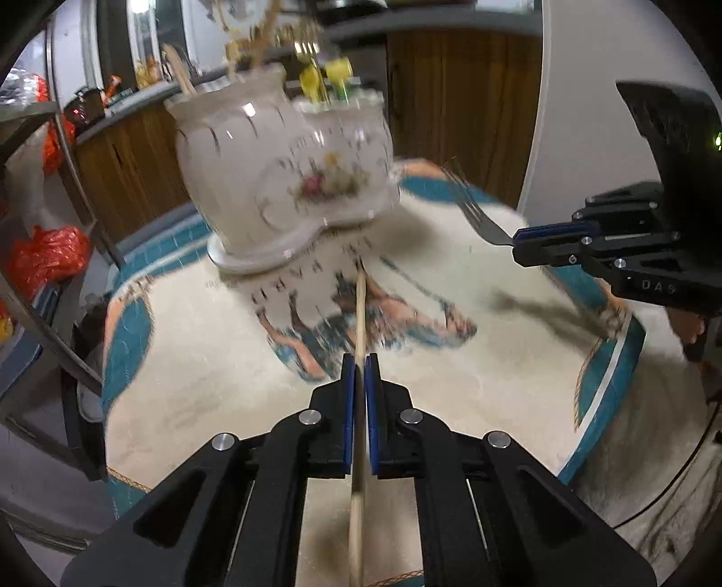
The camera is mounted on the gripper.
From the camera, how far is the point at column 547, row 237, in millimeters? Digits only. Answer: 133
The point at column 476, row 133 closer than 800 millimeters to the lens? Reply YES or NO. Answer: YES
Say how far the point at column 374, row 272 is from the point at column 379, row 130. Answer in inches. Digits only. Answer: 4.4
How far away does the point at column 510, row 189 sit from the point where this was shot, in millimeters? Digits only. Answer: 461
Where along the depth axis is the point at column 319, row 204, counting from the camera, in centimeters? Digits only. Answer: 21.1
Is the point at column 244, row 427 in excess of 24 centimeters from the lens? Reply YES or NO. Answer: NO
